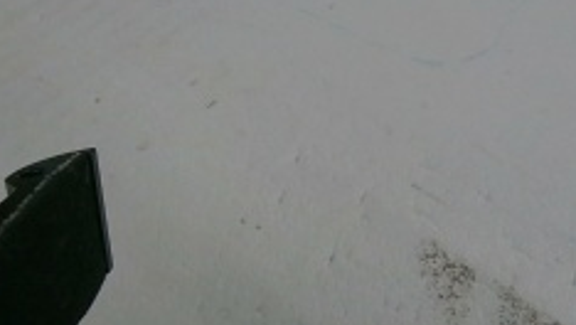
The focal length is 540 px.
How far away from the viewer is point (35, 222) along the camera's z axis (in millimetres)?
72

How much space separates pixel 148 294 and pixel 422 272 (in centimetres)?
8.3

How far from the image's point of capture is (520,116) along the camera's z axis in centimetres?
21.4

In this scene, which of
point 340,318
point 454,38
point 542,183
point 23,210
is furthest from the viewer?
point 454,38

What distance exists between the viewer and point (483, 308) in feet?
0.523

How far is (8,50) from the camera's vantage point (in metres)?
0.225

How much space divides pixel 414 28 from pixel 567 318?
146mm

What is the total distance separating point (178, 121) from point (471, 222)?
0.112 m

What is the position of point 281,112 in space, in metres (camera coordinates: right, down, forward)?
(-0.002, -0.020, 0.210)

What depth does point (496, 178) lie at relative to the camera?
0.193 metres

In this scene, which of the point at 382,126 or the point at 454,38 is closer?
the point at 382,126

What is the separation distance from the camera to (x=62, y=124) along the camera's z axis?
7.88 inches

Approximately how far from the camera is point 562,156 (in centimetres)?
20.1

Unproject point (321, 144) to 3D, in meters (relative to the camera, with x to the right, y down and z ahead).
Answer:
(0.012, -0.007, 0.200)

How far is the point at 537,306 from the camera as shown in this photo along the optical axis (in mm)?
160

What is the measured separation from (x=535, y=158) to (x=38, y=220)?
7.08 inches

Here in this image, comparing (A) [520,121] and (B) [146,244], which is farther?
(A) [520,121]

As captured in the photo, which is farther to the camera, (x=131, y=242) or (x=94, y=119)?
(x=94, y=119)

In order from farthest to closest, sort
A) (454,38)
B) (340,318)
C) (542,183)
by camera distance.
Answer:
(454,38) > (542,183) > (340,318)

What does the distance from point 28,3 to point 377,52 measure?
0.163 meters

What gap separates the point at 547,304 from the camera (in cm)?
16.1

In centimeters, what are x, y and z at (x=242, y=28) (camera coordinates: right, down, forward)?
(-2.1, -6.1, 24.4)
